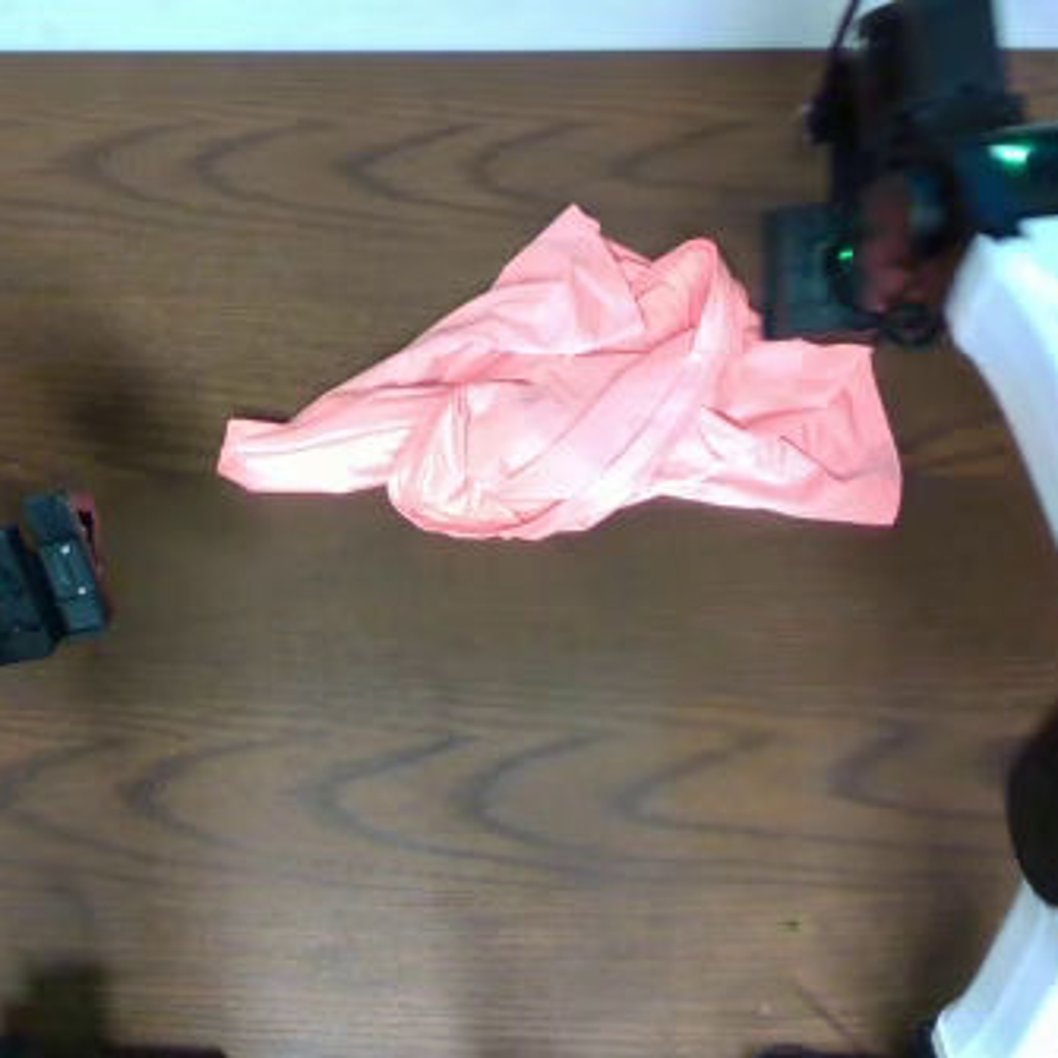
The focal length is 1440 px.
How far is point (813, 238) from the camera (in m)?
0.740
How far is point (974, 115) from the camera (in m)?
0.614
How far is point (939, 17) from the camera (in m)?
0.612
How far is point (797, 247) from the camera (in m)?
0.740
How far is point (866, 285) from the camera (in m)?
0.693
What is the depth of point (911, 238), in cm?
57.4
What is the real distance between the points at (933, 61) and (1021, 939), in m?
0.371
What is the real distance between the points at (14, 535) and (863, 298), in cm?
42.1
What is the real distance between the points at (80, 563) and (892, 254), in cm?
37.2
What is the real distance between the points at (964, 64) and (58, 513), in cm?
43.7
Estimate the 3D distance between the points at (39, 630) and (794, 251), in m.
0.422
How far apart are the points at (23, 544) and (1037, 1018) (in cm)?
47.1
